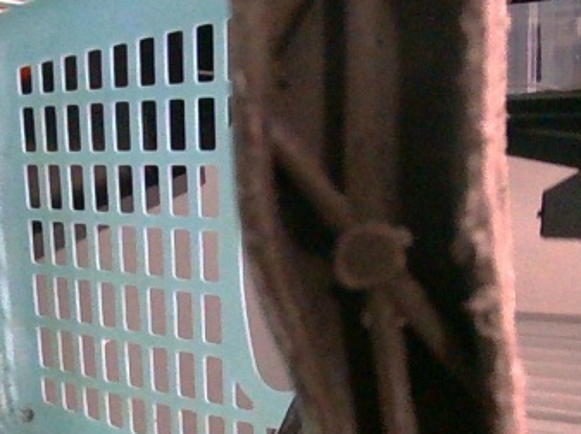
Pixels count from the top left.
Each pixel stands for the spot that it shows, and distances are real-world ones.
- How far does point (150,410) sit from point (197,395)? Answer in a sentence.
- The distance separating point (197,395) and point (150,410) is roughly 0.031 m.
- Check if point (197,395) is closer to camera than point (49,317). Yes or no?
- yes
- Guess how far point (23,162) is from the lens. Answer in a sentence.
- Seen from the camera, point (23,162) lies at a depth of 0.334 m.
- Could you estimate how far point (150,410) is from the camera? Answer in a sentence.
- Relative to the camera, point (150,410) sits at a depth of 0.309 m.
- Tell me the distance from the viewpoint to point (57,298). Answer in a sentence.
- The camera sees point (57,298) at a depth of 0.334 m.
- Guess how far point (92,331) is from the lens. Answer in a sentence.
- The camera is separated from point (92,331) by 0.325 m.
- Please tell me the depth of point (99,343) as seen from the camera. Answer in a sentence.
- Point (99,343) appears at a camera distance of 0.325 m.
